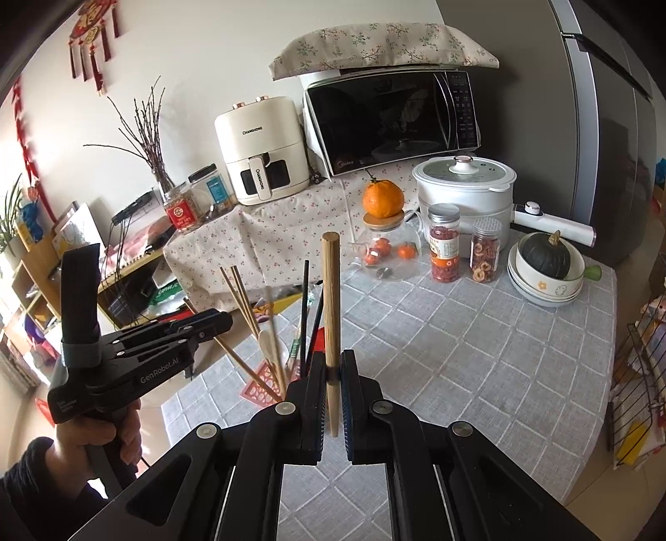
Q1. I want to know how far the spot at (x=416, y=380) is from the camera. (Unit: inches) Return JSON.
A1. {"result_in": 13.7}

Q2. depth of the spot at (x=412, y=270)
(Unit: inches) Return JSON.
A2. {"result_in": 20.8}

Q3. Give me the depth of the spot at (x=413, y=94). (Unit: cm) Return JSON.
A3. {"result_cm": 47.7}

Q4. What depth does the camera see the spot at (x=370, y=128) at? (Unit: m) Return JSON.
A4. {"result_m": 0.533}

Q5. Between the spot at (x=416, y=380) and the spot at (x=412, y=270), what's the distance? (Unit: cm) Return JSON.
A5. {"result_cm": 25.7}

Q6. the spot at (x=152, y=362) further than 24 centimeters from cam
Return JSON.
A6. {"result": false}

